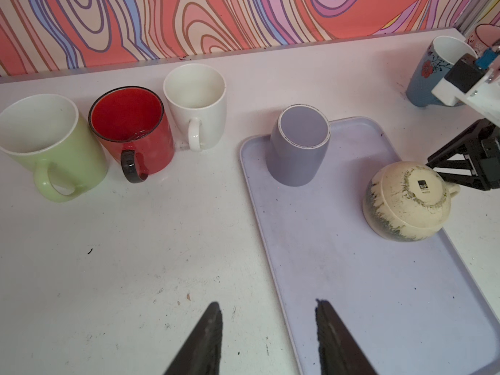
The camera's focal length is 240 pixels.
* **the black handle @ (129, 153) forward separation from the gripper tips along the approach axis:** 21.4cm
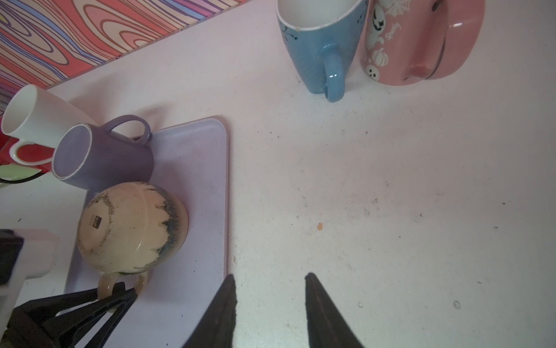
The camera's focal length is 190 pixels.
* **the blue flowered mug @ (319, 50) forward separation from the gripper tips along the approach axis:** 14.3cm
